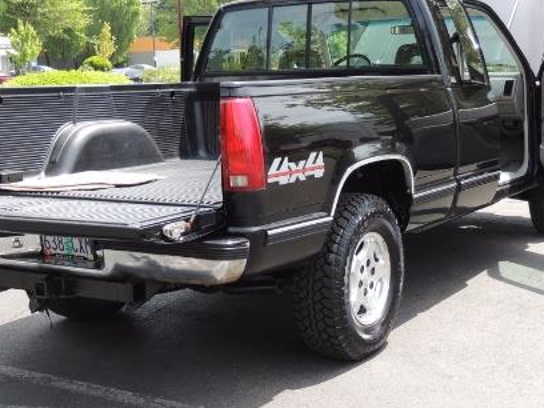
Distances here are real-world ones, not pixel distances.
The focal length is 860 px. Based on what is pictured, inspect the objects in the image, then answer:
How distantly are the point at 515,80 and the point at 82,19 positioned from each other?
49.0 metres

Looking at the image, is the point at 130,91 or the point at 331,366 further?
the point at 130,91

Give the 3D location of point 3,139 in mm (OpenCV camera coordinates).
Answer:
(-1477, -356, 4718)

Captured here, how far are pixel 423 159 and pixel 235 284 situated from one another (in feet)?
4.86

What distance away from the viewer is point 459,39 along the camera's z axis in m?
5.48

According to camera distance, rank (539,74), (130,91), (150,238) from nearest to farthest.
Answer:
(150,238) → (130,91) → (539,74)

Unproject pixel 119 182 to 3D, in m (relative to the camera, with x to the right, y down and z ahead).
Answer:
(-0.81, -0.12, 4.59)

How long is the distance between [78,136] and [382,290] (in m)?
1.94

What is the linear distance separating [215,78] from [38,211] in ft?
8.62

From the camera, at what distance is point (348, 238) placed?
4.23 metres

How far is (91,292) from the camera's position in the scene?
3891mm

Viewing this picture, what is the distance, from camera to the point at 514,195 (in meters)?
6.29

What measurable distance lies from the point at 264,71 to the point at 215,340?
1967mm

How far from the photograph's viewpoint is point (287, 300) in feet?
18.7

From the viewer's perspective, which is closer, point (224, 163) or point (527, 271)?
point (224, 163)

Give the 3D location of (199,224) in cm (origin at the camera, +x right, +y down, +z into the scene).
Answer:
(-30, 9, 362)

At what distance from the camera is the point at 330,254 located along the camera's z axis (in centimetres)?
417

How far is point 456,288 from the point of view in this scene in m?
5.84

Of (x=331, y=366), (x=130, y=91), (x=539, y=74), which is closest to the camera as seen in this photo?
(x=331, y=366)

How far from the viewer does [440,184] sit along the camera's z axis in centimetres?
514

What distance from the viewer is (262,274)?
4000 mm

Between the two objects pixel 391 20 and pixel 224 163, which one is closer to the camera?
pixel 224 163

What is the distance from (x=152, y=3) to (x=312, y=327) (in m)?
63.9
